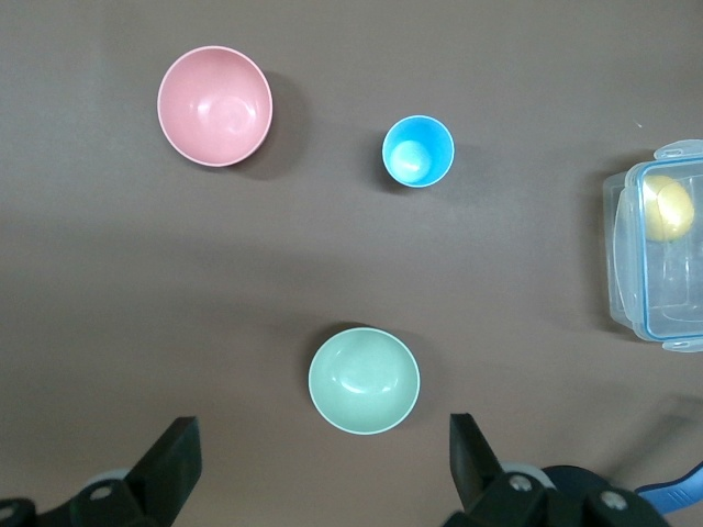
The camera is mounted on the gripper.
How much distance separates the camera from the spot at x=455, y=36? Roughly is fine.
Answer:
~52 cm
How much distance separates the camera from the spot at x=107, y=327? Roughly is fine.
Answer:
~58 cm
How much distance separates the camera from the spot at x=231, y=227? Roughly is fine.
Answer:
~55 cm
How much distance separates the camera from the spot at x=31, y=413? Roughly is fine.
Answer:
~59 cm
